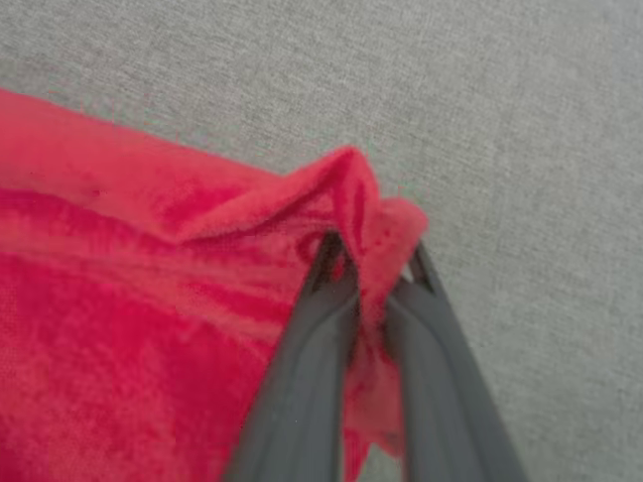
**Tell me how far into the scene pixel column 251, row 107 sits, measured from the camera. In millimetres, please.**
Approximately 181 mm.

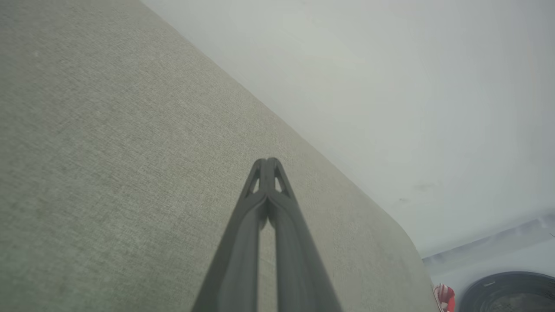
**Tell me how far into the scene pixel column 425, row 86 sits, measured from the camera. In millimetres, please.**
Approximately 581 mm.

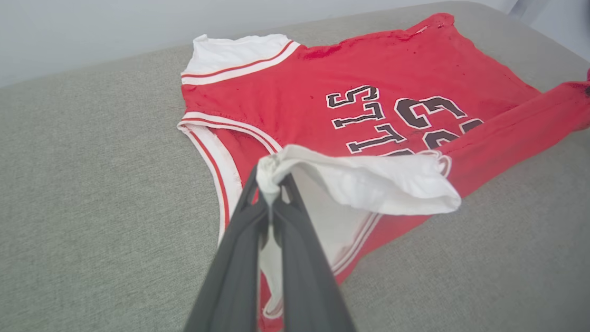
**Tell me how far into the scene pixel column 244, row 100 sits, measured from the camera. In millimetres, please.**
Approximately 288 mm.

